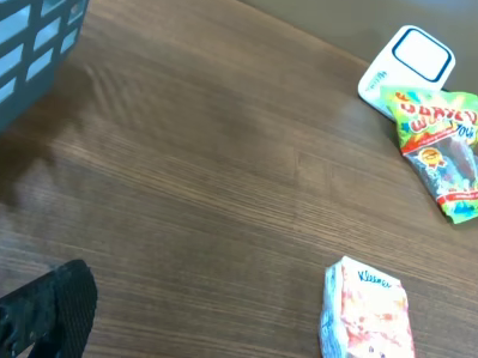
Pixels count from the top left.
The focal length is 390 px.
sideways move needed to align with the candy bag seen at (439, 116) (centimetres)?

17.3 cm to the right.

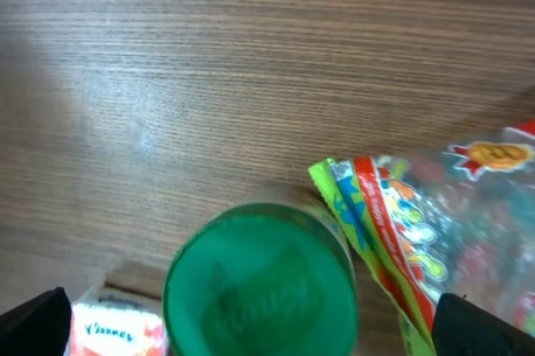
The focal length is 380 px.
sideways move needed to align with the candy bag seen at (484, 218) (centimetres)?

9.6 cm to the right.

